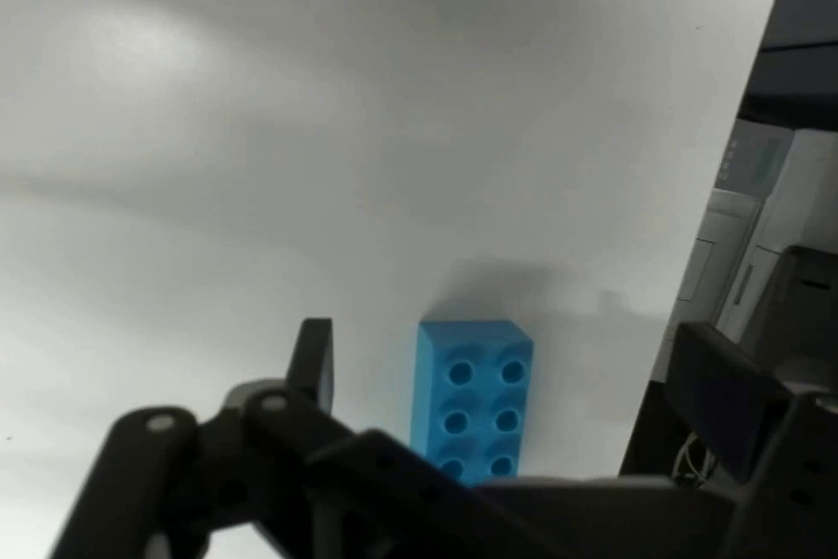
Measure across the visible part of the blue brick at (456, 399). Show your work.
Actual size: about 3.4 cm
Opposite edges: (413, 397), (526, 404)
Size in the image = sqrt((526 - 413)^2 + (404 - 397)^2) = 113 px
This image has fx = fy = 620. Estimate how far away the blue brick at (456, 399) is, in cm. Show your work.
Distance = focal length * actual size / size in the image = 620 * 3.4 / 113 = 18.7 cm
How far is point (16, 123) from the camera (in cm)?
15.8
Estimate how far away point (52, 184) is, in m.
0.164
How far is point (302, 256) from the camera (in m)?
0.182
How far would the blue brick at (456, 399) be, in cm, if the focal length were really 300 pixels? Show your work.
Distance = focal length * actual size / size in the image = 300 * 3.4 / 113 = 9.0 cm
